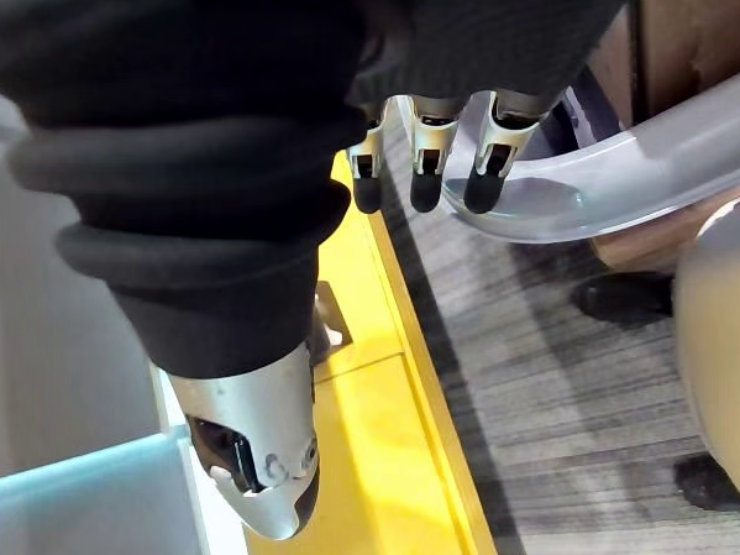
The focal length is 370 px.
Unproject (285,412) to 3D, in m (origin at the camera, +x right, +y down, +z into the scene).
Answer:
(-0.014, 0.023, 0.062)

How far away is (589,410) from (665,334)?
5.86 inches

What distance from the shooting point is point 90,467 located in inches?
31.35

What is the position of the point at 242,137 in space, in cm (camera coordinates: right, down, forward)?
(-1.5, -1.7, 4.6)

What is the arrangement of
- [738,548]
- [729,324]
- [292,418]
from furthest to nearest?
[738,548] > [729,324] > [292,418]

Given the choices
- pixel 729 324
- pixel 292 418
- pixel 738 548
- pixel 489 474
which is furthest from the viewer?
pixel 489 474

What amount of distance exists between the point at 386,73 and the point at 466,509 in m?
0.511

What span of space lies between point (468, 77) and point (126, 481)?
1.073 m

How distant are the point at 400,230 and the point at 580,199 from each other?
61.5 cm

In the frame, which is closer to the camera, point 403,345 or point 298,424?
point 298,424

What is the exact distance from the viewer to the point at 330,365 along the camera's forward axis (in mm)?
561

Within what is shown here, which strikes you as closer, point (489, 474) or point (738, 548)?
point (738, 548)

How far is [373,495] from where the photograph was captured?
0.510 m

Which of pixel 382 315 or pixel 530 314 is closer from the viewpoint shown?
pixel 382 315

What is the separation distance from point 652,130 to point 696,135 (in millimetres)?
12

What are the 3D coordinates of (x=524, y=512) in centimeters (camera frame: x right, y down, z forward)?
(25.0, 38.1, 59.4)

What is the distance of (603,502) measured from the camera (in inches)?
21.10

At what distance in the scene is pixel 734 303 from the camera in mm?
134

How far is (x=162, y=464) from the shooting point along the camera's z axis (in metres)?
0.899

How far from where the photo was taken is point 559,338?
581mm

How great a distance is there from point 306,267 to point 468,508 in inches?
19.73

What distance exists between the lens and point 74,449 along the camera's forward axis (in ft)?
2.594

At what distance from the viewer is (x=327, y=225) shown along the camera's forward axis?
0.062 m
